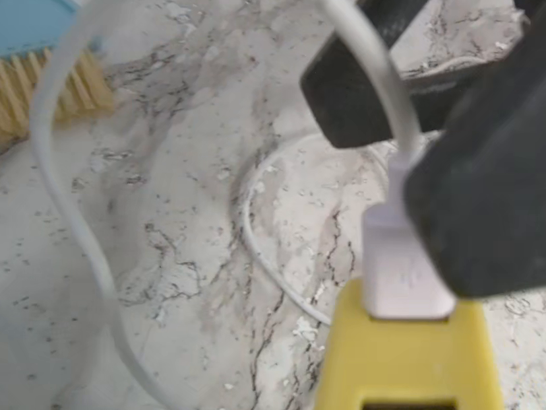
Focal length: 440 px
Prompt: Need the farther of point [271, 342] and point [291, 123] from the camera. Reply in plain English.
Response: I'd go with point [291, 123].

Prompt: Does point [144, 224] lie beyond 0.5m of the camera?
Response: No

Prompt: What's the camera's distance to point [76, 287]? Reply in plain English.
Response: It's about 0.212m away.

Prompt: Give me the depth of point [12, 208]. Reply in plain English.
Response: That's 0.225m.

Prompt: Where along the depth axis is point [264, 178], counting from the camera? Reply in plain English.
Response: It's about 0.239m away.

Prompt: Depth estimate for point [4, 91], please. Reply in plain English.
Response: Its depth is about 0.241m.

